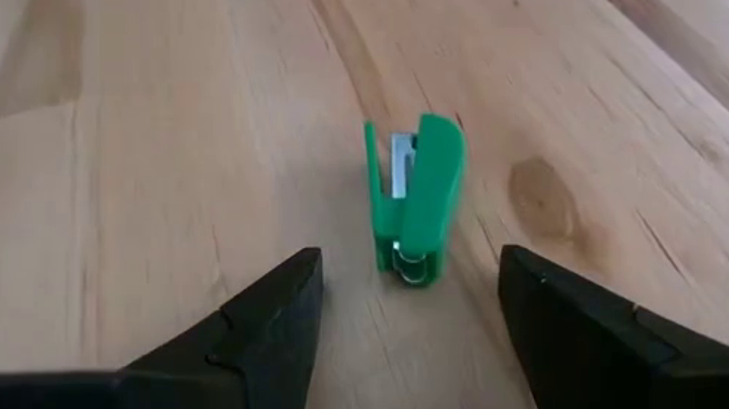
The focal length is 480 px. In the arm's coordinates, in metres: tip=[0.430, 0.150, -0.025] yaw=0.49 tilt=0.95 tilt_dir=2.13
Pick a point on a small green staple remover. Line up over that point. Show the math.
Small green staple remover: at (416, 201)
Where the gripper would land: (418, 266)
Gap right in the image ≈ 0.001 m
Gap up in the image ≈ 0.010 m
Image right, in the arm's axes = (cos(yaw), sin(yaw)) = (cos(0.49), sin(0.49)) = (0.882, 0.471)
Image up, in the arm's axes = (-sin(yaw), cos(yaw)) = (-0.471, 0.882)
Move = gap right · image right + gap up · image up = 0.001 · (0.882, 0.471) + 0.010 · (-0.471, 0.882) = (-0.004, 0.009) m
Target = tip + move = (0.430, 0.150) + (-0.004, 0.009) = (0.426, 0.159) m
Length of the move = √((-0.004)² + 0.009²) = 0.010 m
Lined up before moving (within 0.02 m)? 0.010 < 0.02, so yes
